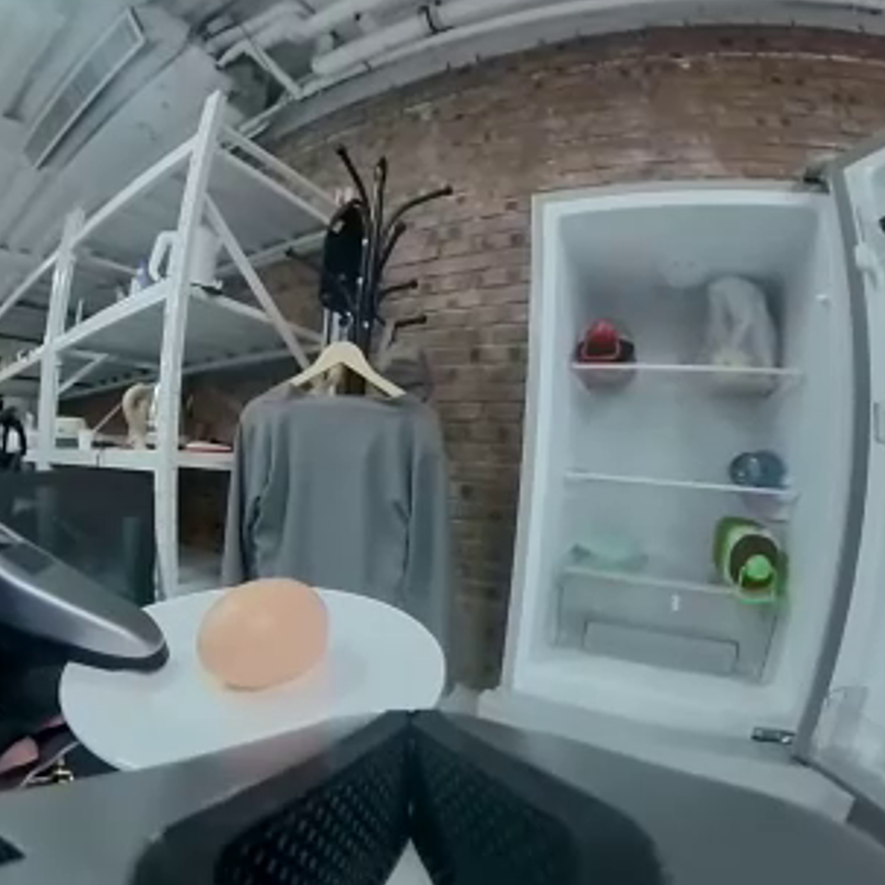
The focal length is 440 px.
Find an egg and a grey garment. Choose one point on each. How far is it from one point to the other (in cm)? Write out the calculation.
Egg: at (267, 635), depth ≈ 16.4 cm
Grey garment: at (337, 483), depth ≈ 91.8 cm
Difference across the image ≈ 14.5 cm
Depth difference = 91.8 - 16.4 = 75.4 cm
Total distance = sqrt(difference across the image^2 + depth difference^2) = sqrt(14.5^2 + 75.4^2) = 76.8 cm
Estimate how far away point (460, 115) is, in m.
1.25
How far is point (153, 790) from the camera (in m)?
0.06
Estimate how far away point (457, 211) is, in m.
1.29
